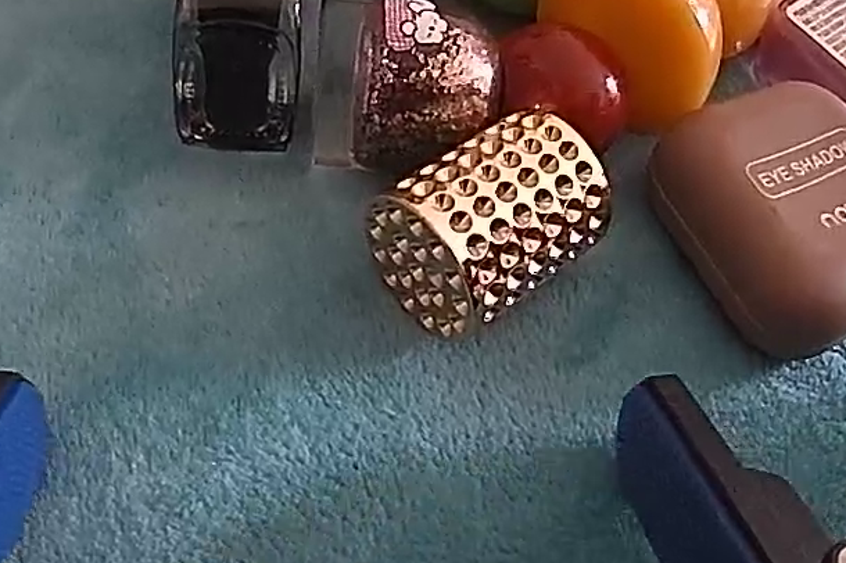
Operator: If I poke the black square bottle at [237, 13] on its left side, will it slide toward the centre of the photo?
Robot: yes
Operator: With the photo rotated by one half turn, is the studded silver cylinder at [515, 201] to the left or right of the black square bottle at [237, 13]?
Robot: left
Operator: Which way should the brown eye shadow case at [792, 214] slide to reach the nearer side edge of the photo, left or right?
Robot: right
